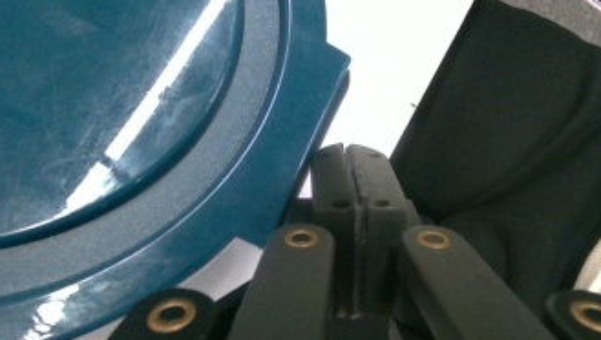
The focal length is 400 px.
Prompt: What is the distance between the camera and the surface at (150,302) (cm)? Round it. Use a full sentence.
Response: Seen from the camera, the surface at (150,302) lies at a depth of 6cm.

Prompt: Can you see whether the surface at (424,17) or the round container @ (103,134) is farther from the camera? Use a full sentence.
Response: Comparing the round container @ (103,134) and the surface at (424,17), the more distant object is the surface at (424,17).

Prompt: Tell me the distance between the camera and the surface at (395,41). Answer in cm. Round it. Use a full sentence.
Response: From the viewpoint of this photo, the surface at (395,41) is 18cm away.

Prompt: Estimate how far from the lens the surface at (227,306) is. Answer in cm. Round it. Use a full sentence.
Response: The range from the camera to the surface at (227,306) is 7cm.

